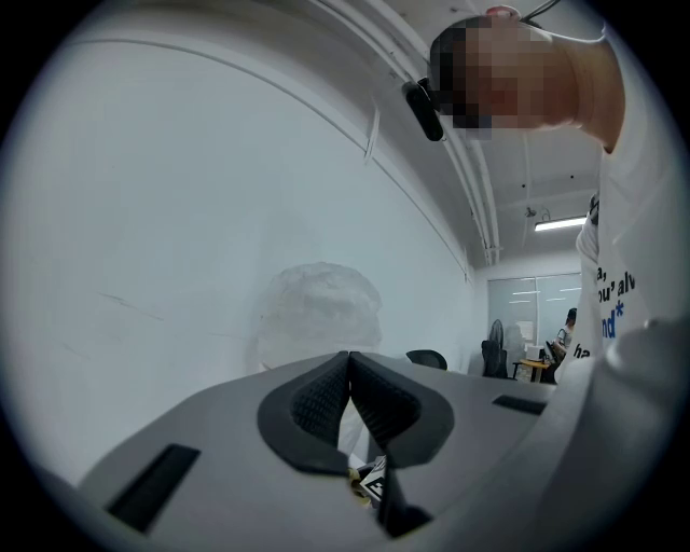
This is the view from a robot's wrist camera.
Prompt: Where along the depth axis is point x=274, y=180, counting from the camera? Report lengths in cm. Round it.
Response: Estimated at 44cm.

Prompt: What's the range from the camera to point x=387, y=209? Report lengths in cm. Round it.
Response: It's about 83cm away.

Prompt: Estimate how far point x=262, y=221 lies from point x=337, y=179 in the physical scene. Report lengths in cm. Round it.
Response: ~37cm

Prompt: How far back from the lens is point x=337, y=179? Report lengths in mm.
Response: 611mm from the camera.

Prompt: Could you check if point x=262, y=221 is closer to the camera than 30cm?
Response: Nope

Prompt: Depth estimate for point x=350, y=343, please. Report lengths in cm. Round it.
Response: Point x=350, y=343 sits about 25cm away.

